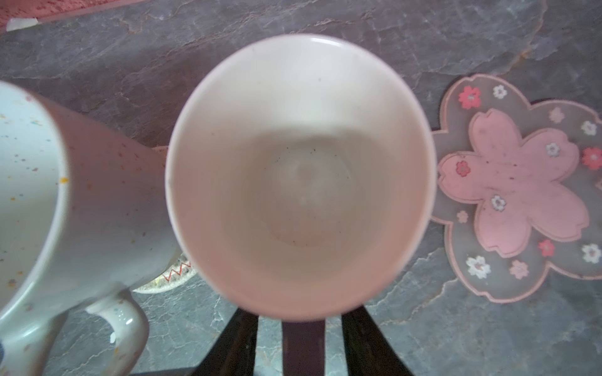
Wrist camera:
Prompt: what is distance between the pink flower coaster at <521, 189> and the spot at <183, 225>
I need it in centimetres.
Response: 21.5 cm

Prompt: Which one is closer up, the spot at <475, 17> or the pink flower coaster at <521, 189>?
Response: the pink flower coaster at <521, 189>

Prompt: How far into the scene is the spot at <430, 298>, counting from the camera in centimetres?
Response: 14.6 cm

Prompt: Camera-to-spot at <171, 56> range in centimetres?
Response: 19.5 cm

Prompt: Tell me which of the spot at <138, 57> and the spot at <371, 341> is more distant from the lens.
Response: the spot at <138, 57>

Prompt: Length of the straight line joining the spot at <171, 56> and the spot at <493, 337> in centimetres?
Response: 32.4 cm

